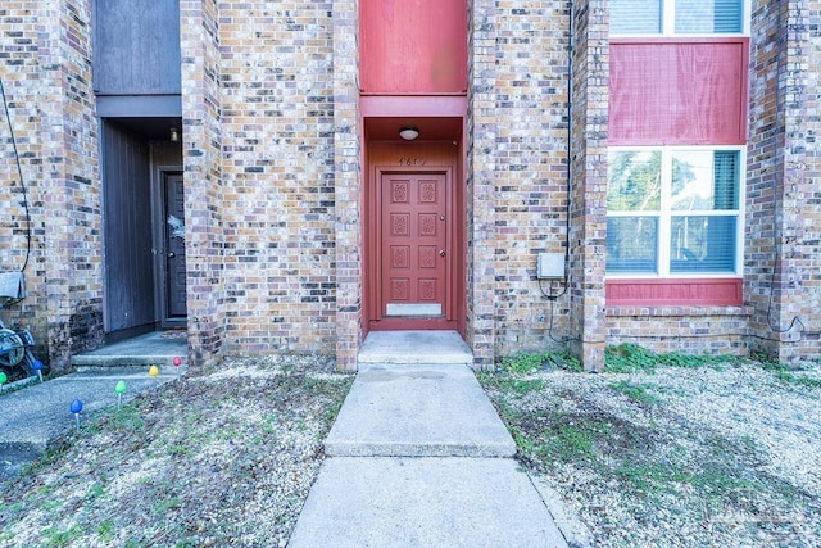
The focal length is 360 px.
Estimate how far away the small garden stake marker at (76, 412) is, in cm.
277.1
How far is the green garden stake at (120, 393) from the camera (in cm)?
316.0
